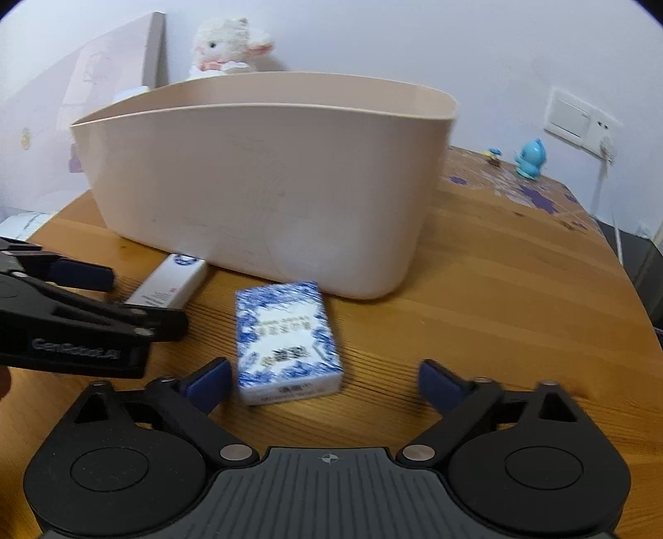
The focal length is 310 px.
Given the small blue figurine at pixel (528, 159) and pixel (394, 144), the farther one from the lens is the small blue figurine at pixel (528, 159).
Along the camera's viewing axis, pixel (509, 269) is 0.235 meters out.
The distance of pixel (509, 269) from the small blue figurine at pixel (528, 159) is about 0.313 meters.
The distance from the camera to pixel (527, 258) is 0.249 meters.
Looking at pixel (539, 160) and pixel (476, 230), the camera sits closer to pixel (476, 230).
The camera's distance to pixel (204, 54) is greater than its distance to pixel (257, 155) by 0.245 meters.
